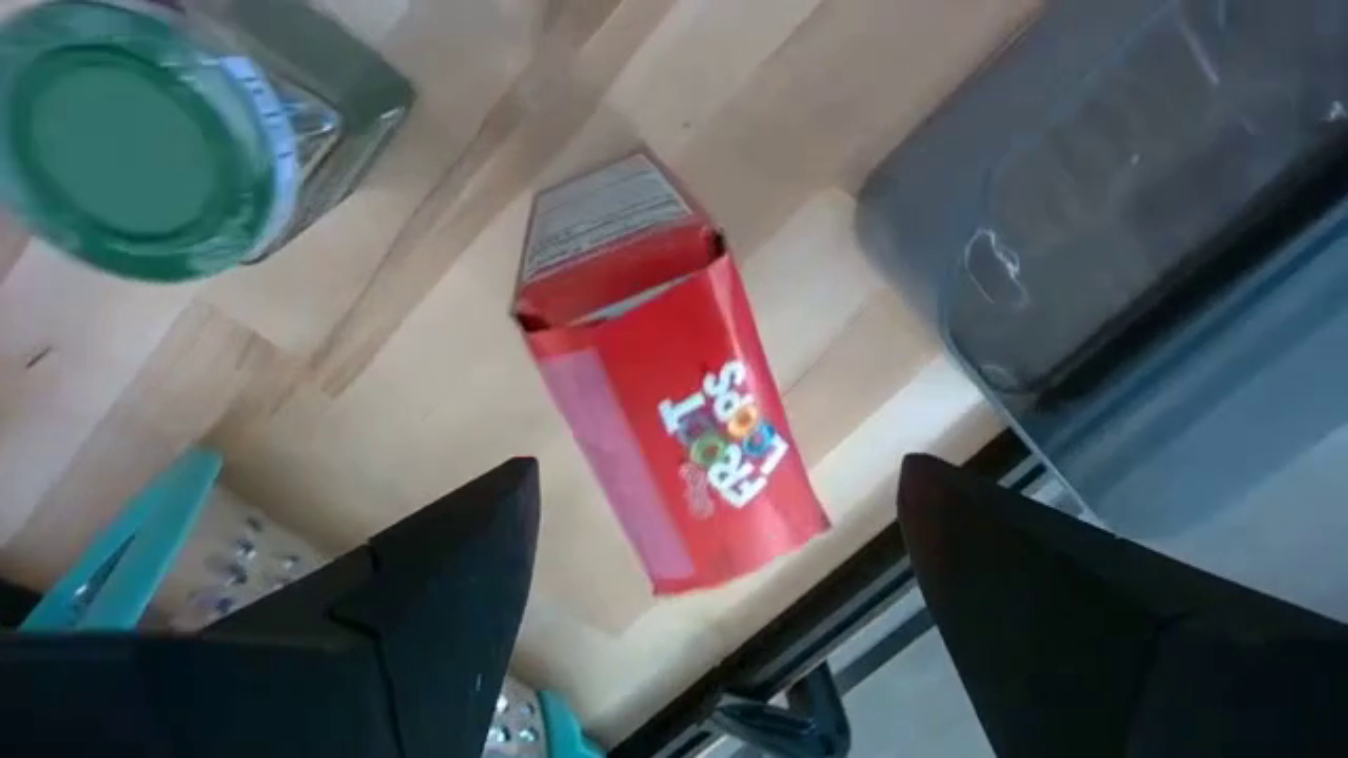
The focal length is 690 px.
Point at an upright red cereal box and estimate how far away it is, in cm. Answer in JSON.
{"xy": [679, 455], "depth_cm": 12.8}
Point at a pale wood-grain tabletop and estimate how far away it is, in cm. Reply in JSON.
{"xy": [451, 274], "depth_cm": 23.4}
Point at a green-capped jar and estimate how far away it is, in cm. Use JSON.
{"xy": [148, 137], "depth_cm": 11.0}
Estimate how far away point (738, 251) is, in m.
0.244
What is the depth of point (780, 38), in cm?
21.5
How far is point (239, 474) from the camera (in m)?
0.256
